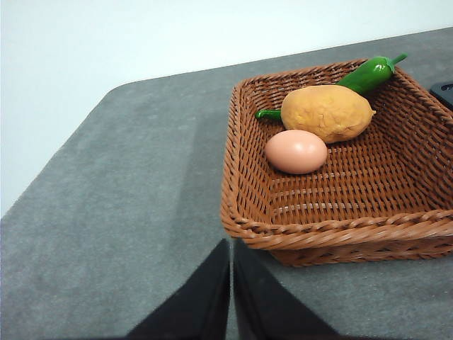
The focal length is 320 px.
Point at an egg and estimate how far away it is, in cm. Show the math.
Pixel: (296, 151)
Edges: (265, 151), (327, 151)
Size in the image = 327 − 265 = 62 px
Real size ≈ 5.9 cm
Depth = focal length × real size ÷ size in the image = 320 × 5.9 ÷ 62 = 30.5 cm
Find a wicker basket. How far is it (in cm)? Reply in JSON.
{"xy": [378, 203], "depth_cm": 27.6}
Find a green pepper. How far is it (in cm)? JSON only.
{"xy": [376, 70], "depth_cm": 35.8}
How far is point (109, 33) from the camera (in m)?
0.662
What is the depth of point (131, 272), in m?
0.270
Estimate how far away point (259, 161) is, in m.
0.324
